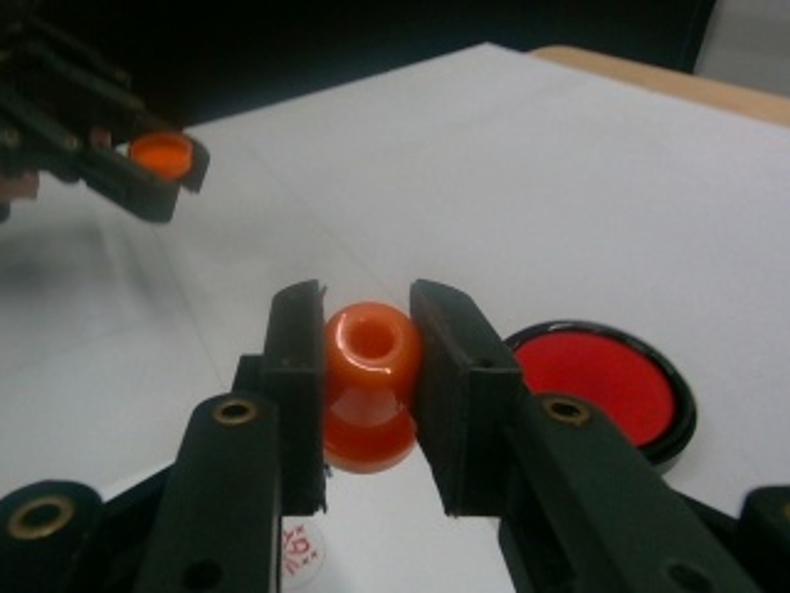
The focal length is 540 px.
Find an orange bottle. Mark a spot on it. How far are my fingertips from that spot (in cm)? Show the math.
Where the fingertips would meet: pixel (362, 327), depth: about 11.2 cm
Orange bottle: pixel (374, 344), depth: about 8.5 cm
Ahead = object depth - fingertip depth = 8.5 - 11.2 = -2.7 cm
Right of the fingertips: about 0.0 cm
Down from the fingertips: about 0.1 cm
Distance = sqrt(ahead^2 + right^2 + down^2) = sqrt((-2.7)^2 + 0.0^2 + 0.1^2) = 2.7 cm
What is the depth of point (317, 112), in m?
0.464
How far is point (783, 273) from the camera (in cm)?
24.2
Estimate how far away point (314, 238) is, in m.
0.315
